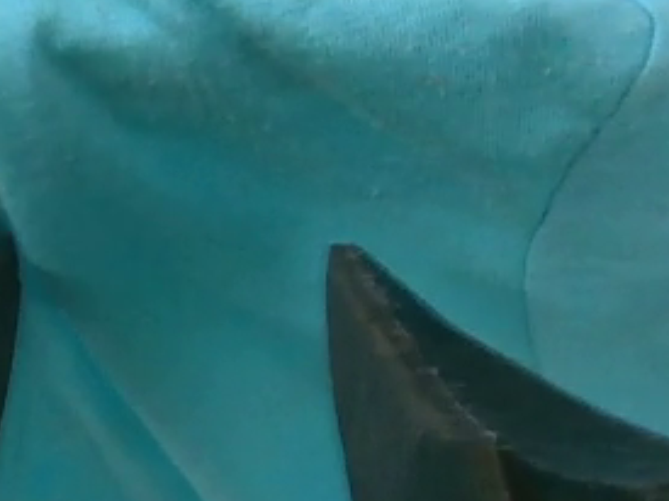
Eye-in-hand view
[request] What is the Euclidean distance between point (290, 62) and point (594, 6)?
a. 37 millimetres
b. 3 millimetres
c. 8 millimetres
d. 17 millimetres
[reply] a.
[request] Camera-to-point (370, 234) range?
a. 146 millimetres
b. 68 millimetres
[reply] a.
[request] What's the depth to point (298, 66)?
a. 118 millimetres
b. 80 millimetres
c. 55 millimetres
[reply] a.
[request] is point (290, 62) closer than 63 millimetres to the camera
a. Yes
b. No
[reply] b.
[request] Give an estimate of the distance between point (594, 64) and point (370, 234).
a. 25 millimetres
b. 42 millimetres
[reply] b.
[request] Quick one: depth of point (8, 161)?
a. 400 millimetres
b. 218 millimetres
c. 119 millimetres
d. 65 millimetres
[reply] c.
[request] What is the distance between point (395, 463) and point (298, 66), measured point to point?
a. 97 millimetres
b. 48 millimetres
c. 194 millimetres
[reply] b.
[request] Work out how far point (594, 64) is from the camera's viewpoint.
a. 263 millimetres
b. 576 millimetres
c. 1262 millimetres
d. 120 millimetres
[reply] d.
